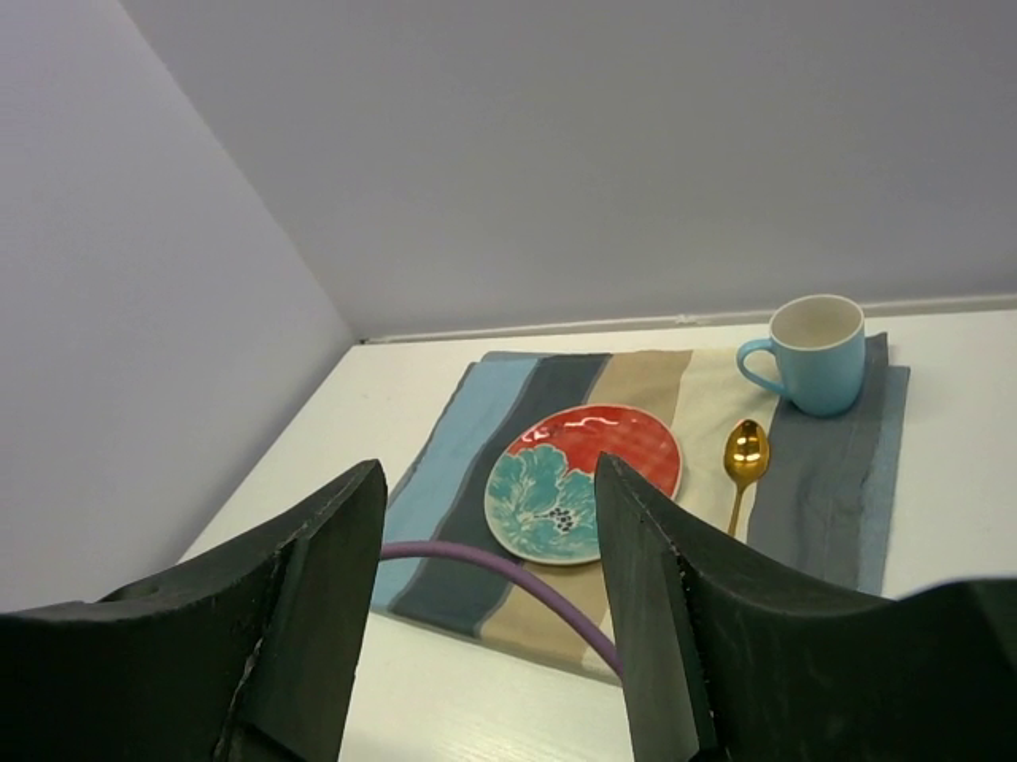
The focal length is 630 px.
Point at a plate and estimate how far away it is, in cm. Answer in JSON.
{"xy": [537, 496], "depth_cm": 68.5}
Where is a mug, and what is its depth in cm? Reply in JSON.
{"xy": [817, 332], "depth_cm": 61.4}
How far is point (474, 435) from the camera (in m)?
0.810
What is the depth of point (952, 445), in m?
0.552
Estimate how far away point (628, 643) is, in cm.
10.7
